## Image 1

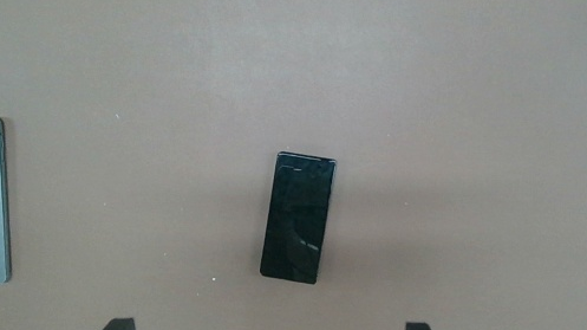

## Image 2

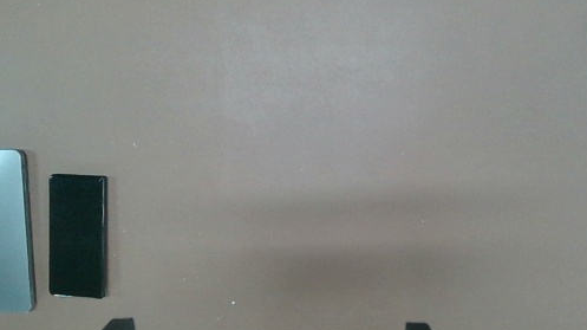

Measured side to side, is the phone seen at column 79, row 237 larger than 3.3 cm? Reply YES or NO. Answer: YES
